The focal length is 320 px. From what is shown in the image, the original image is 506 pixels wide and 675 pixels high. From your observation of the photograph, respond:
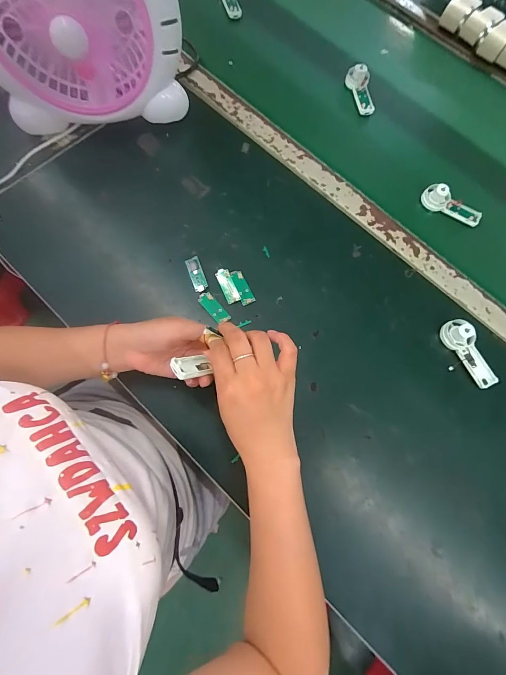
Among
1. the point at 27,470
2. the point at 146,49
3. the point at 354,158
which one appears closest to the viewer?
the point at 27,470

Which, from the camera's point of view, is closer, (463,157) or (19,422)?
(19,422)

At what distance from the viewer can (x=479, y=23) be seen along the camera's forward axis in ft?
1.88

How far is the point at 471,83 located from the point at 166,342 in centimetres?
75.3

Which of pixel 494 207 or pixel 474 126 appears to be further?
pixel 474 126

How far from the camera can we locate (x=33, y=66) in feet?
1.47

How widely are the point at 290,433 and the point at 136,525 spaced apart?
0.464ft

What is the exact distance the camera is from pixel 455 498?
1.257 feet

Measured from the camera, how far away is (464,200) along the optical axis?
19.93 inches

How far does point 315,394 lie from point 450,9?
752 mm

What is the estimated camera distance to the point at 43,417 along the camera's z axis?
0.817ft

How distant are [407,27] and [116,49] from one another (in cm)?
59.1

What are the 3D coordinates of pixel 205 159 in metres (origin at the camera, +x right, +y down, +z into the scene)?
(-0.074, -0.278, 0.498)

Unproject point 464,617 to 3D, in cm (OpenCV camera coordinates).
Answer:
(23.1, 30.7, 34.9)

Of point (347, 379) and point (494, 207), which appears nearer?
point (347, 379)

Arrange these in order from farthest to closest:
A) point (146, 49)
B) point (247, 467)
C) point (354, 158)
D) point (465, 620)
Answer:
point (354, 158) > point (146, 49) > point (465, 620) > point (247, 467)

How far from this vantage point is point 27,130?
47.0cm

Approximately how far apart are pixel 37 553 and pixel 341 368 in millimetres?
350

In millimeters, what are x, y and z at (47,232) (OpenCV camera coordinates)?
(-307, -157, 476)

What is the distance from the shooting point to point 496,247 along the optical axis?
20.03 inches

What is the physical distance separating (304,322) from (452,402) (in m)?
0.21

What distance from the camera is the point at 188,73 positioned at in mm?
541

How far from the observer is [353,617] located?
0.34 m
